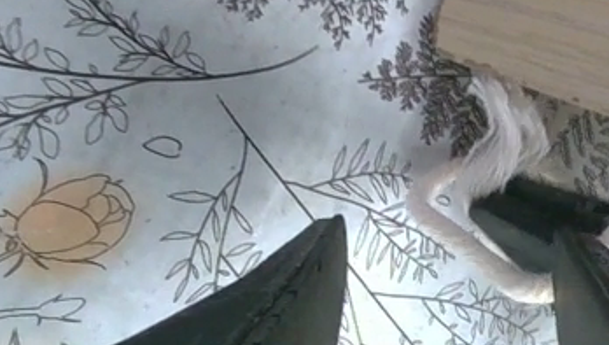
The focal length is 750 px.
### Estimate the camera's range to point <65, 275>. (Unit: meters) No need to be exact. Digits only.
0.15

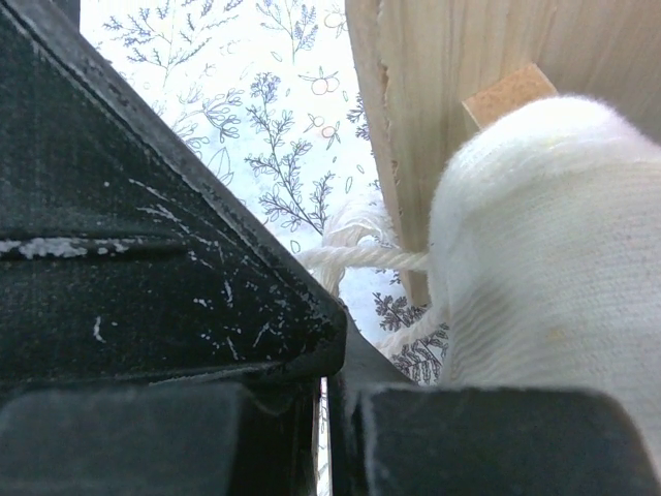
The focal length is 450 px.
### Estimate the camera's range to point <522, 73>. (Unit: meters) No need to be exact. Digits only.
0.07

